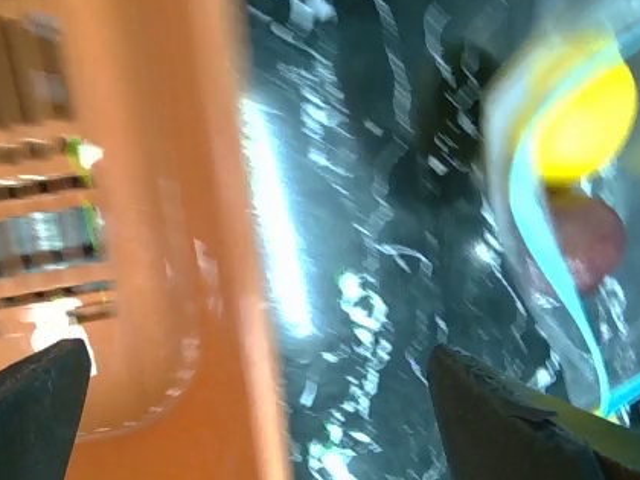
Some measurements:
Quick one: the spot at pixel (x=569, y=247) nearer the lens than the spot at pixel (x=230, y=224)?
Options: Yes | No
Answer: No
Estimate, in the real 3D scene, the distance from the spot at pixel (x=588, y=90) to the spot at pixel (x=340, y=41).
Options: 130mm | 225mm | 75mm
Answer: 130mm
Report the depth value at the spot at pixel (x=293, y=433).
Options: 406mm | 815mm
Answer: 406mm
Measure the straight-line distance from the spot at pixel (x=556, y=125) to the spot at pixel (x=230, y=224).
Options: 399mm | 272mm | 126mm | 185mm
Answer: 185mm
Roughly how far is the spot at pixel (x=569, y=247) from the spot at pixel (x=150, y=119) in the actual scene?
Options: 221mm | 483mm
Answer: 221mm
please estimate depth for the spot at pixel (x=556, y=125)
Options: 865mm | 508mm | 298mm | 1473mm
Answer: 298mm
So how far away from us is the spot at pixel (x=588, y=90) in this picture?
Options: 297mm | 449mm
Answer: 297mm
